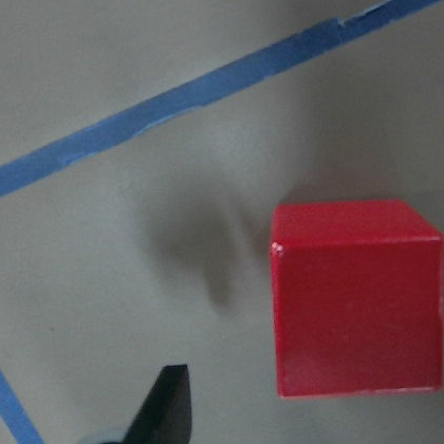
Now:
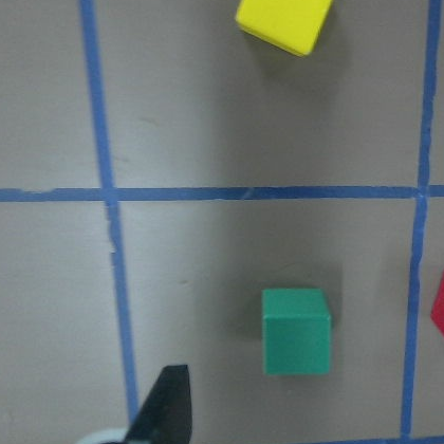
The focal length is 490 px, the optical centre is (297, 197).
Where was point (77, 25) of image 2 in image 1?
out of view
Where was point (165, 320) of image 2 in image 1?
out of view
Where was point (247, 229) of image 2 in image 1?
out of view
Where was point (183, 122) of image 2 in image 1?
out of view
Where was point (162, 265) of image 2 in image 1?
out of view
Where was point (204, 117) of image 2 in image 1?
out of view
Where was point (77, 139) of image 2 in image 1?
out of view
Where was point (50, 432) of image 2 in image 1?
out of view
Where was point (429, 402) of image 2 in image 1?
out of view
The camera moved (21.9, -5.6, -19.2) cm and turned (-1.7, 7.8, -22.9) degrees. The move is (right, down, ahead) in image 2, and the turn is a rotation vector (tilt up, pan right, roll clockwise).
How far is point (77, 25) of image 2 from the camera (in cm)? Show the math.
Same point in image 1: out of view, so can't triangulate
Depth ≈ 33.8 cm
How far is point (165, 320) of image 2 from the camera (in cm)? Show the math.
Same point in image 1: out of view, so can't triangulate
Depth ≈ 39.8 cm
